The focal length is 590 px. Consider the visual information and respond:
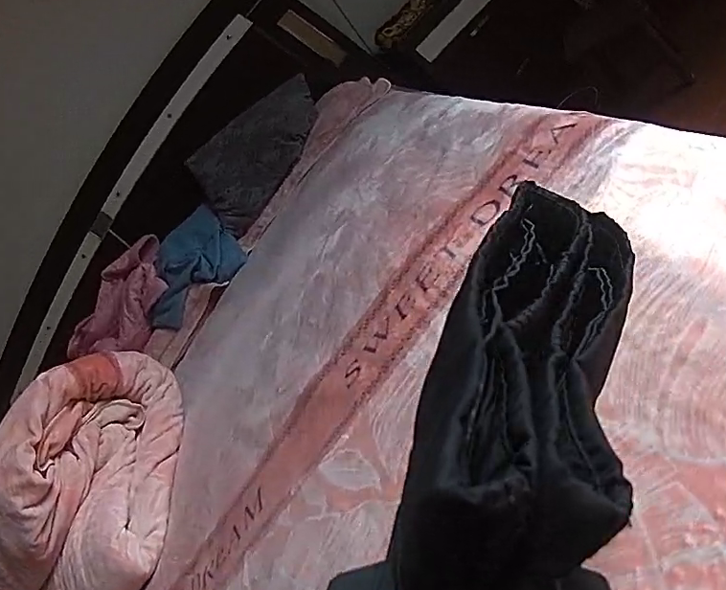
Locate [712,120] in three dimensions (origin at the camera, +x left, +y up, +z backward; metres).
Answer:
(-0.749, 0.420, -1.104)

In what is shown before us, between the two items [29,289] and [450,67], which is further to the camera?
[29,289]

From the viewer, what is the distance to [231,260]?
5.428 ft

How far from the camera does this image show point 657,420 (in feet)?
0.965

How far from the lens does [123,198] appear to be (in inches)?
77.22

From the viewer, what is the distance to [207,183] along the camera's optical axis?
1.845 meters

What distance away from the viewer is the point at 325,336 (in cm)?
78.4

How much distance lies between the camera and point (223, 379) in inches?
44.27

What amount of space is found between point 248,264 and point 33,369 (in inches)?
47.67

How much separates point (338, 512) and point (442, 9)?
156.2 cm

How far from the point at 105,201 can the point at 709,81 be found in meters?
1.911

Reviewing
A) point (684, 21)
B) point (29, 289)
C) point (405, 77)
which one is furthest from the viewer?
point (29, 289)

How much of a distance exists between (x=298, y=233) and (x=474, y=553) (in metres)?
1.206

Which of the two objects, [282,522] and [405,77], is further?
[405,77]

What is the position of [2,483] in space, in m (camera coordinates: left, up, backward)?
(0.678, -0.306, -0.890)

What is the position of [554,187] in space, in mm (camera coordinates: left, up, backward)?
(-181, 108, -545)

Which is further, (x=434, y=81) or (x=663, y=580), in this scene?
(x=434, y=81)

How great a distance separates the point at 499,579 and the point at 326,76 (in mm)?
1998

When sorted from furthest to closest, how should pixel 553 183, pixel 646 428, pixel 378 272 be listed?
1. pixel 378 272
2. pixel 553 183
3. pixel 646 428

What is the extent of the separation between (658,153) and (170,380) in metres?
1.137

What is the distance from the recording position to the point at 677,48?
135.9 cm

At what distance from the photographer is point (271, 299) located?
3.747 feet

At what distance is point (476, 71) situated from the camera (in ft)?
5.514
